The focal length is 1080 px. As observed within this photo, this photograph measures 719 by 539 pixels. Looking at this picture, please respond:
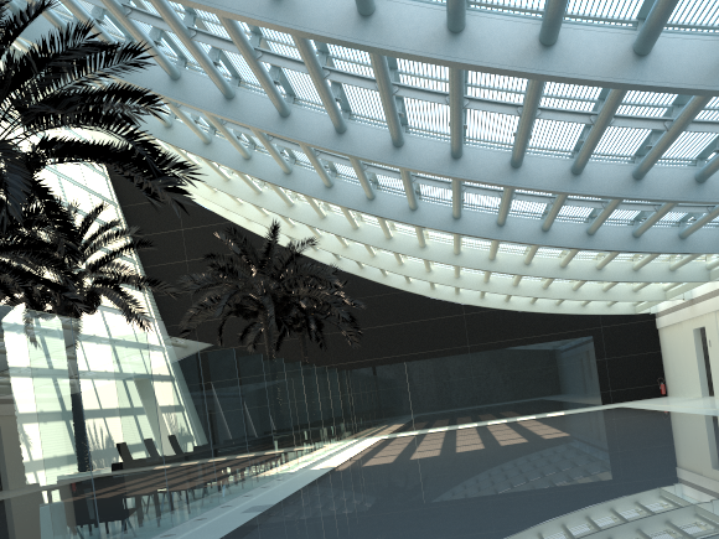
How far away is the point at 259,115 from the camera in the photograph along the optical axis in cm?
1796

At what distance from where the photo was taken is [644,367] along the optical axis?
4123 centimetres

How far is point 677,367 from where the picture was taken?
38726mm

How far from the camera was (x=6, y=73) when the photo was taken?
1092 cm

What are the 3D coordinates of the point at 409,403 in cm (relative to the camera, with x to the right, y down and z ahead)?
(190, 507, 4058)

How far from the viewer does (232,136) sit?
73.0ft

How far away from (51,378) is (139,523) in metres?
2.81

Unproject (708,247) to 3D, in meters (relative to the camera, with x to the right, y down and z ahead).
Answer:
(7.36, -0.44, 23.05)

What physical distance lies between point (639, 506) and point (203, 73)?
11556 millimetres

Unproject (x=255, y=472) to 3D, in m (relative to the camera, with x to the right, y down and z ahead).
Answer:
(-1.97, 3.86, 20.23)

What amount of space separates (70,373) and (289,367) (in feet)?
50.0

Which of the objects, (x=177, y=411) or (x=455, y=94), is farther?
(x=177, y=411)

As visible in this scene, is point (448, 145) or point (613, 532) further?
point (448, 145)

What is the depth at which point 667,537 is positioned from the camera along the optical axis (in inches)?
322

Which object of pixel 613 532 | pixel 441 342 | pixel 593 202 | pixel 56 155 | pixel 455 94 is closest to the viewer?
pixel 613 532

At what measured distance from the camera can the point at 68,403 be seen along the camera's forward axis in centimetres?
1112

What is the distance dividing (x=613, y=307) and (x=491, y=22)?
3089 cm

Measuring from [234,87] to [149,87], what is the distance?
1.42 m

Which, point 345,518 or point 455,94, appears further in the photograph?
point 455,94

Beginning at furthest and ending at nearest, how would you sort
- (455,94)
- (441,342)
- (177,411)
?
(441,342)
(177,411)
(455,94)

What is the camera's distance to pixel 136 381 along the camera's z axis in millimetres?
13638

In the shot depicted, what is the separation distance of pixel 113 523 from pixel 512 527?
4.60 meters

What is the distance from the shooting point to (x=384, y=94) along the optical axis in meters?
14.7
